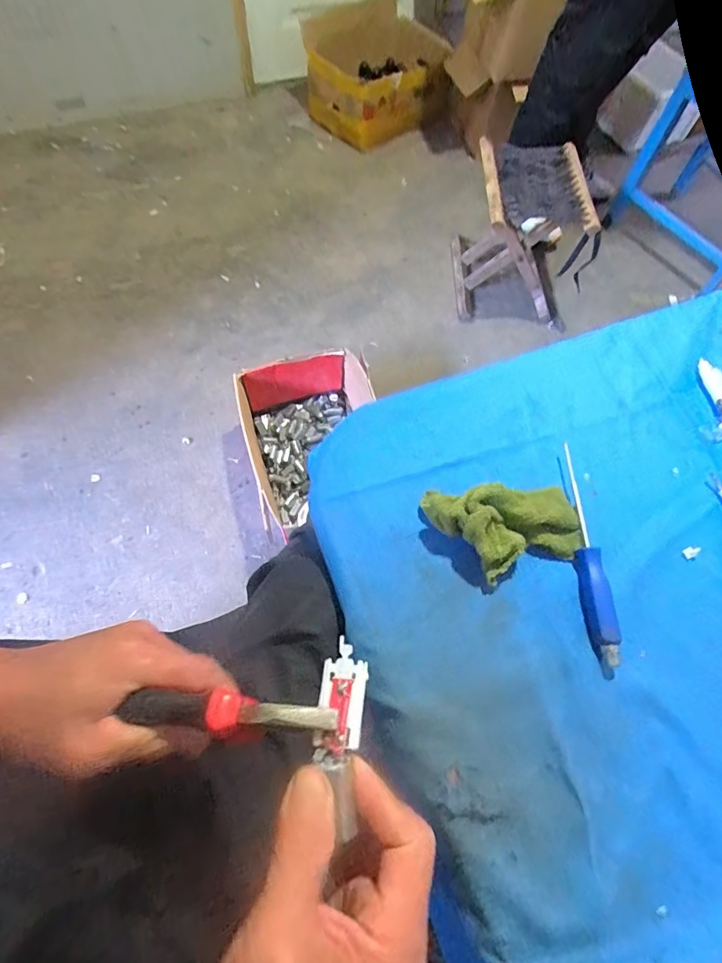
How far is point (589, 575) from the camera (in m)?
0.391
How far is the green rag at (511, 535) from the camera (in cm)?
39.1
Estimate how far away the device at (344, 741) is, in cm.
23.7
